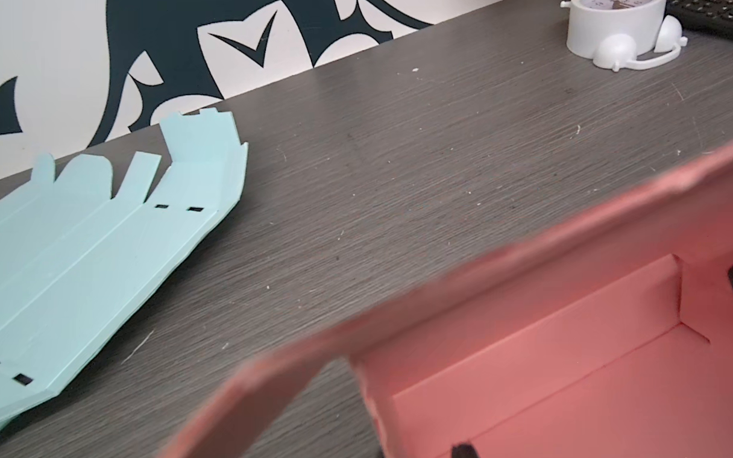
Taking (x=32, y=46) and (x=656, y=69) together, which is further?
(x=32, y=46)

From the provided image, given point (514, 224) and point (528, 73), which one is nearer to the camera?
point (514, 224)

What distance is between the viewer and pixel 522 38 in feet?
1.522

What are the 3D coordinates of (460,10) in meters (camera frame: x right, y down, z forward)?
(0.142, -0.300, 0.592)

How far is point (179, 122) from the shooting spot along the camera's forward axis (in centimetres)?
39.0

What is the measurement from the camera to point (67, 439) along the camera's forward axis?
9.23 inches

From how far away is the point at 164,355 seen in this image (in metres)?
0.258

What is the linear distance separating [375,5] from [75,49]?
352 mm

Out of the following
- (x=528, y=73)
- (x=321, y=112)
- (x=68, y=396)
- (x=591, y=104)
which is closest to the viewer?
(x=68, y=396)

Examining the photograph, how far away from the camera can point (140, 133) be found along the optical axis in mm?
515

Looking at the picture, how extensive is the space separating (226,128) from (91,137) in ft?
0.936

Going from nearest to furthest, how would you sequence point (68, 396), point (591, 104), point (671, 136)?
point (68, 396) < point (671, 136) < point (591, 104)

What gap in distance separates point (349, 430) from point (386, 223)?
0.137 meters

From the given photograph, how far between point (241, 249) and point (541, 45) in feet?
1.234

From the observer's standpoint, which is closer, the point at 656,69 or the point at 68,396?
the point at 68,396

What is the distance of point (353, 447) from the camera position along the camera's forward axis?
18.6 centimetres

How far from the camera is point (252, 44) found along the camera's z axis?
1.780 feet

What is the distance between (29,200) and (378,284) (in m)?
0.387

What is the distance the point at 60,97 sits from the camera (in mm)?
516

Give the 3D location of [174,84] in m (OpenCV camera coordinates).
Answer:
(-0.230, -0.166, 0.539)

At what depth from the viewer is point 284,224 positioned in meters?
0.320

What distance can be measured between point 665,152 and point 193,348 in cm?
33.8

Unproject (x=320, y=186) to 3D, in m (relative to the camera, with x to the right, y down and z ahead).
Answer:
(-0.035, -0.033, 0.344)
